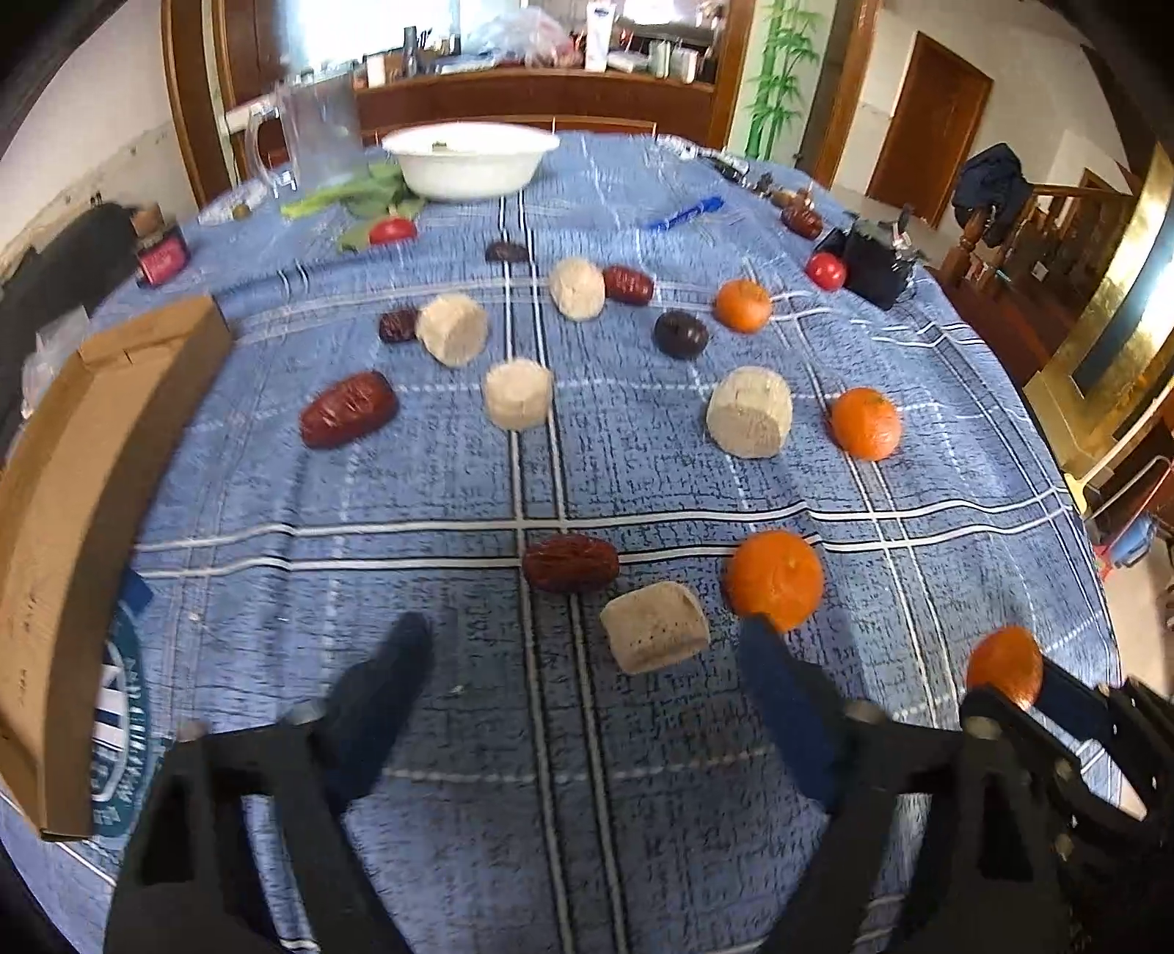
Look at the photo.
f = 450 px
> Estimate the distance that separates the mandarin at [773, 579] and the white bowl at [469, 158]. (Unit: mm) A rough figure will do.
340
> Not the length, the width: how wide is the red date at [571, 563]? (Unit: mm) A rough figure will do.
19
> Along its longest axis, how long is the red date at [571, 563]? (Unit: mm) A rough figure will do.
31
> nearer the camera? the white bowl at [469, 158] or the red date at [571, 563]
red date
